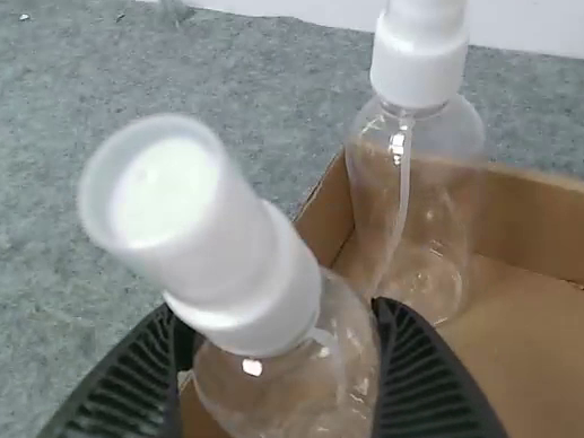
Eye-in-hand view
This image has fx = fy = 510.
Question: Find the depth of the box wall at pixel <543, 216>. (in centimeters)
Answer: 19.4

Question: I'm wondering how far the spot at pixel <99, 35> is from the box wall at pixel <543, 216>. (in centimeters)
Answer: 36.6

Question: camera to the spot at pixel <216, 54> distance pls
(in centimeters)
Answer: 36.6

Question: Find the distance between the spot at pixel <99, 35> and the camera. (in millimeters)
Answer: 413

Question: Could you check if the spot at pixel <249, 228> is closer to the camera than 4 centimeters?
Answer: no

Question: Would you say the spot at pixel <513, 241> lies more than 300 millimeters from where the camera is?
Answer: no

